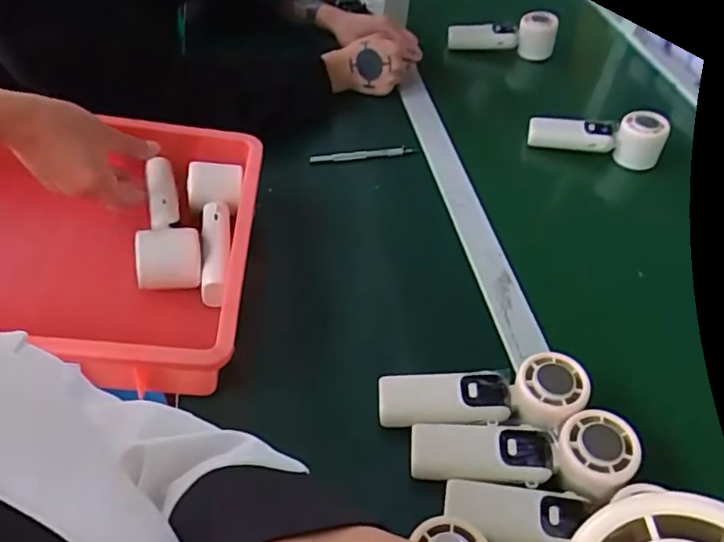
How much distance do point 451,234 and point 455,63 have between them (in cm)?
40.2

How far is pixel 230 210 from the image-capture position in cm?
60.8

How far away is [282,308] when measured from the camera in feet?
2.21

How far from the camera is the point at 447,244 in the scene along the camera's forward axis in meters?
0.69

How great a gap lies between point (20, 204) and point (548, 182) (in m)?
0.64

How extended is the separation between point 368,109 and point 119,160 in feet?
1.15

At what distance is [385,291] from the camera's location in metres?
0.69

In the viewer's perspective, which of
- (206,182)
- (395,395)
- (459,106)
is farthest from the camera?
(459,106)

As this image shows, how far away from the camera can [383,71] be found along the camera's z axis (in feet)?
2.61

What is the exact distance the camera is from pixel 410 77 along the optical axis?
0.83 metres

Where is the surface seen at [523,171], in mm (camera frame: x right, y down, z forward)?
(218, -134, 803)

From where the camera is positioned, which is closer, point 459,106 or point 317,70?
point 317,70

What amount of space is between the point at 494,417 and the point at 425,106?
0.48 m

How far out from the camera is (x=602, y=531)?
146 mm

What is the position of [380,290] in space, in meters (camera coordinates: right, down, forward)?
(0.022, 0.022, 0.693)

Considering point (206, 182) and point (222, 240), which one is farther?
point (206, 182)

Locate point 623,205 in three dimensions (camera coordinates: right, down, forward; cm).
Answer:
(36.0, -9.0, 81.6)

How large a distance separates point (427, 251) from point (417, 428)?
26.3 cm

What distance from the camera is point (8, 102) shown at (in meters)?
0.49

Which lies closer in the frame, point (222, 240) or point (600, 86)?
point (222, 240)

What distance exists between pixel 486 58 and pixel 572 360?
24.52 inches

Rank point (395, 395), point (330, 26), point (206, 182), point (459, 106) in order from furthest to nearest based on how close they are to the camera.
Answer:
point (459, 106) → point (330, 26) → point (206, 182) → point (395, 395)

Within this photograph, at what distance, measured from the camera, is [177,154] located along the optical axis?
619mm
